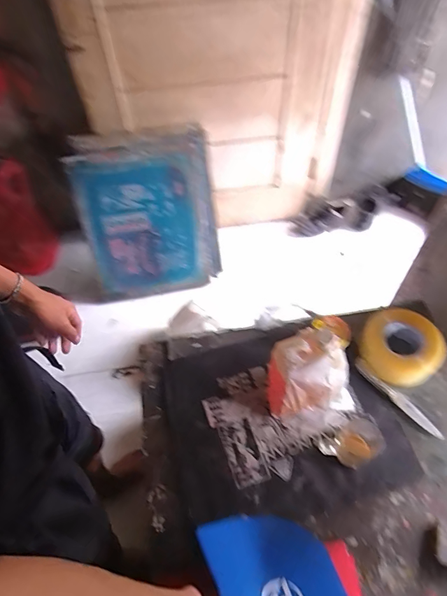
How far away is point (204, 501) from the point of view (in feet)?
2.17

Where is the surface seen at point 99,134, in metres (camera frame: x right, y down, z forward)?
(-0.417, -0.539, 1.444)

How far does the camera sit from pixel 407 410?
0.74 meters

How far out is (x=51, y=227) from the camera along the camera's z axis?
5.886ft

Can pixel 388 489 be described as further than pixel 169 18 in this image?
No

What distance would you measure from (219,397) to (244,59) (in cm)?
110.9

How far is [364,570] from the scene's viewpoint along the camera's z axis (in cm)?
59.3

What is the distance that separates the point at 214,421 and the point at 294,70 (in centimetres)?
121.3

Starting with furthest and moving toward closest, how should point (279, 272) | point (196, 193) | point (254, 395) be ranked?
point (279, 272) > point (196, 193) > point (254, 395)

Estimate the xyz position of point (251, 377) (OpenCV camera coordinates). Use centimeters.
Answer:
(5.7, 16.5, 79.7)

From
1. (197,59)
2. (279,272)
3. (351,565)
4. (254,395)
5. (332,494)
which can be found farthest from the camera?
(279,272)

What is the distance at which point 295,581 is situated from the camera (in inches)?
23.00

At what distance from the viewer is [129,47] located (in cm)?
128.9

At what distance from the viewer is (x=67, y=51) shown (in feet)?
4.15

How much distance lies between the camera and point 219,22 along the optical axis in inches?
50.23

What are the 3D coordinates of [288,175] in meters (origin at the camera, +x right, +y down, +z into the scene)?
(0.280, -0.507, 1.769)

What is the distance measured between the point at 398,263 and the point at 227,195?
0.89m

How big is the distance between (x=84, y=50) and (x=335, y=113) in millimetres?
889

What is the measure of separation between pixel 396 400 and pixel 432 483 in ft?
0.52

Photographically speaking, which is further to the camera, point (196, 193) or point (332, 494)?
point (196, 193)

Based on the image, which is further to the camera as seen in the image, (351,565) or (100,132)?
(100,132)

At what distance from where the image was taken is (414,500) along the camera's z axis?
0.65 m

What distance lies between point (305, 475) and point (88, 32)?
128.6 cm
